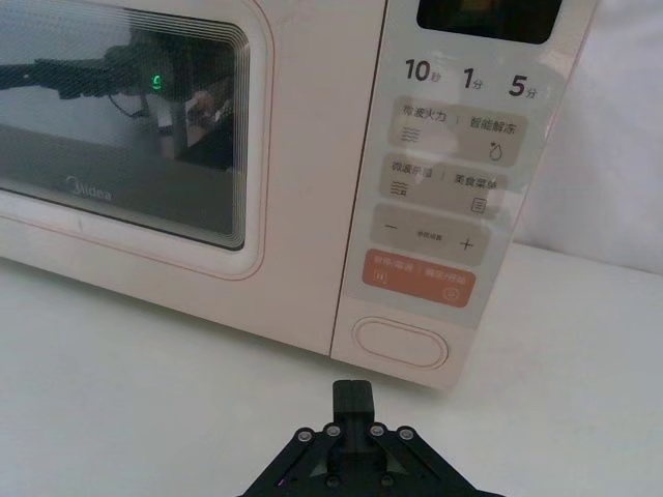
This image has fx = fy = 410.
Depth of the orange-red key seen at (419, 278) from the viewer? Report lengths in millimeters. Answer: Approx. 224 mm.
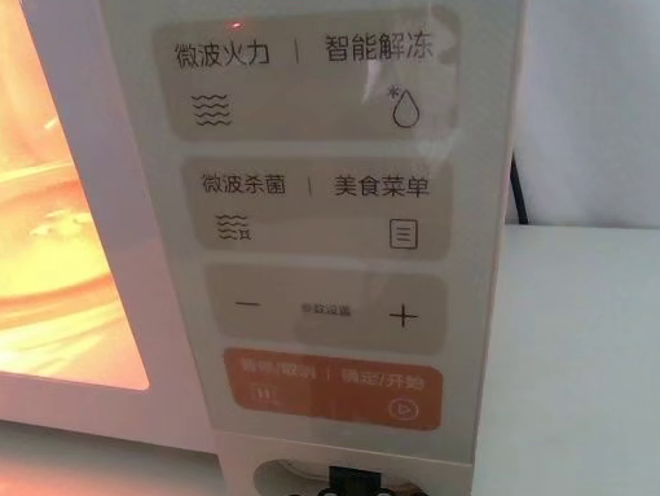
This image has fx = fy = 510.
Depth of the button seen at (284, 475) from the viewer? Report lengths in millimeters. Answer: Approx. 163 mm.
